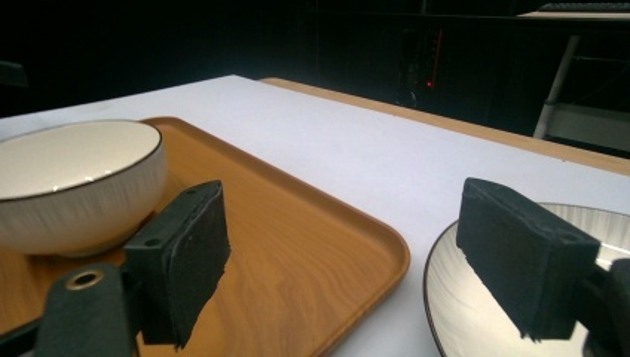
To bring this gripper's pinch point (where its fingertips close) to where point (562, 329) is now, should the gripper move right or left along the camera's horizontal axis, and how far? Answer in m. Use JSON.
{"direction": "right", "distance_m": 0.043}

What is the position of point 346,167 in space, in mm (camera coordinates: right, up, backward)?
(32, 11, -322)

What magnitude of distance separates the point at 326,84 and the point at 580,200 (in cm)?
145.8

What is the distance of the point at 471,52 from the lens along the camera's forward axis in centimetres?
165.2

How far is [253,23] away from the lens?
125.1 cm

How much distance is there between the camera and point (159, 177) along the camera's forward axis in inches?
8.42

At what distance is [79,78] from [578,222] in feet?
3.40

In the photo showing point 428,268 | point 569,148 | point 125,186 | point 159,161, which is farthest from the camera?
point 569,148

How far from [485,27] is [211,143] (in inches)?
39.03

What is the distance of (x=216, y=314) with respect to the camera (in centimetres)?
17.1

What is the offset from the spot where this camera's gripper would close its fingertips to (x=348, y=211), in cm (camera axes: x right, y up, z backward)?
(1.6, -1.8, -12.4)

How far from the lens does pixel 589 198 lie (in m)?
0.27

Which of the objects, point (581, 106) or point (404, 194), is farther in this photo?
point (581, 106)

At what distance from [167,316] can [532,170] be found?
344mm

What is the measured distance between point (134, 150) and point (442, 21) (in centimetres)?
111.9

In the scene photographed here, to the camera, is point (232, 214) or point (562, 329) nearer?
point (562, 329)

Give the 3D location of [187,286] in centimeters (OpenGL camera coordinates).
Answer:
(-2.8, -2.4, -7.1)

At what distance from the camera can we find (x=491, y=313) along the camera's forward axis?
163 mm

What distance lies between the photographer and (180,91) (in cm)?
57.8

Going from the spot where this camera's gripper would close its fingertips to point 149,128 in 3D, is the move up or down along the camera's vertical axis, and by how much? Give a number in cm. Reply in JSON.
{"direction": "up", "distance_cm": 4.4}

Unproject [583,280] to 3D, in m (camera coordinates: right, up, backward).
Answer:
(0.053, -0.020, -0.063)

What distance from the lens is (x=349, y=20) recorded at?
4.366 feet

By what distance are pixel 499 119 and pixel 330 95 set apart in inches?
55.03

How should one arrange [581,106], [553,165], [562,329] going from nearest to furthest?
[562,329], [553,165], [581,106]

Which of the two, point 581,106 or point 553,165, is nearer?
point 553,165

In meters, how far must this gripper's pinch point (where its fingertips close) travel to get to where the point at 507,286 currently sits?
0.06

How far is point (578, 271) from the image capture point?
6.4 cm
